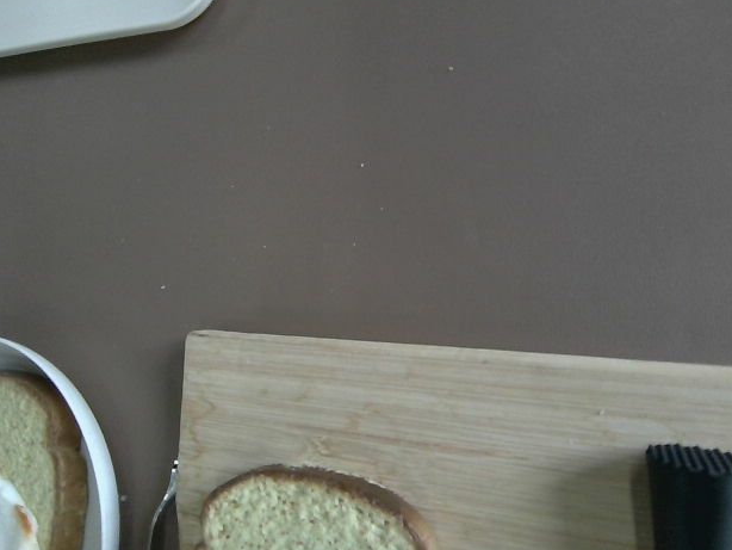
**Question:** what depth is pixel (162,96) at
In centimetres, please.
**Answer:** I'd say 31cm.

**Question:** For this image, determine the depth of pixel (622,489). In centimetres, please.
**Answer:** About 21cm from the camera.

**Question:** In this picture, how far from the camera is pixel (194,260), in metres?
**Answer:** Pixel (194,260) sits about 0.29m away.

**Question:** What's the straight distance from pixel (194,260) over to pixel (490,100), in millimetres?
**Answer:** Approximately 169mm.

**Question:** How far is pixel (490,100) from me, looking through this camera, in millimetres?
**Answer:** About 246mm from the camera.

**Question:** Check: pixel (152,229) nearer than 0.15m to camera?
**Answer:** No.

